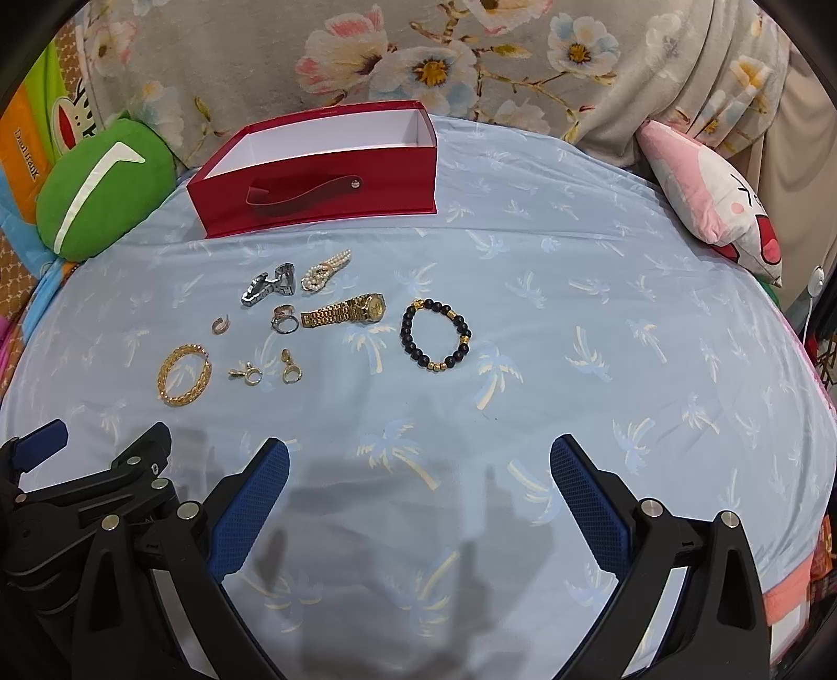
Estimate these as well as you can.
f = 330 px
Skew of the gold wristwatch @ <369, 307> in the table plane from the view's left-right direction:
3 deg
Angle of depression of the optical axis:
50 deg
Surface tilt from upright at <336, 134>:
5 deg
